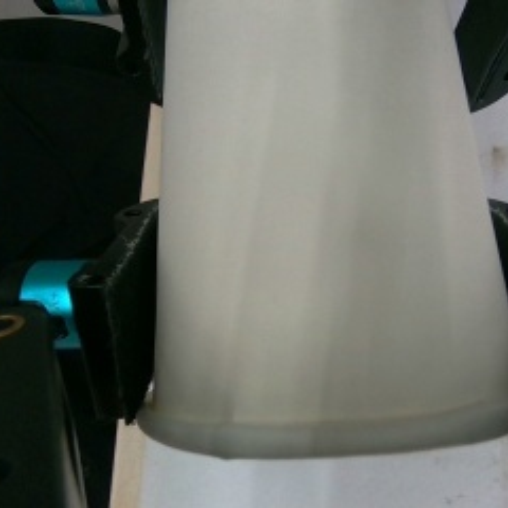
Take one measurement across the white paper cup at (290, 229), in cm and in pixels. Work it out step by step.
True size ≈ 6.0 cm
Opposite edges: (159, 229), (492, 229)
Size in pixels = 492 - 159 = 333 px
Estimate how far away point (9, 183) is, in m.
0.339
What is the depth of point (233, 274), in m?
0.074
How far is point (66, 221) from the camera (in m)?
0.341
